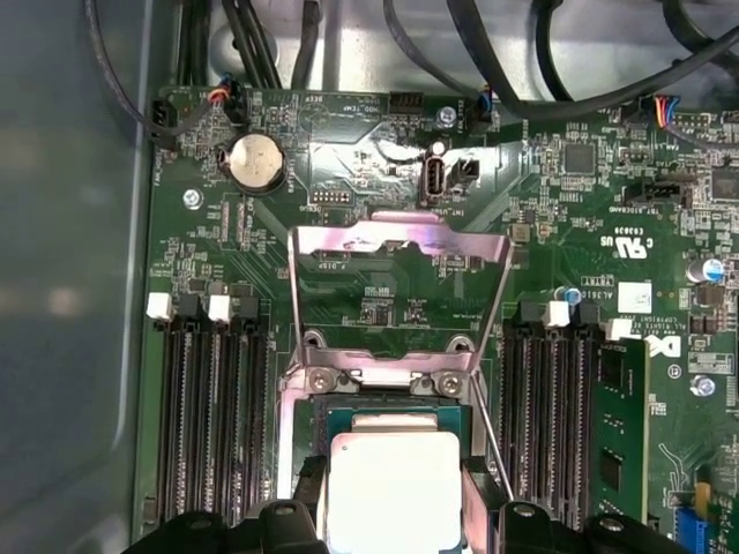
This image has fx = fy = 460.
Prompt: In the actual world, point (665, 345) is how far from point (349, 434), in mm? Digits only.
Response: 126

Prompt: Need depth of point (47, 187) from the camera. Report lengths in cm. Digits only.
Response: 12.1

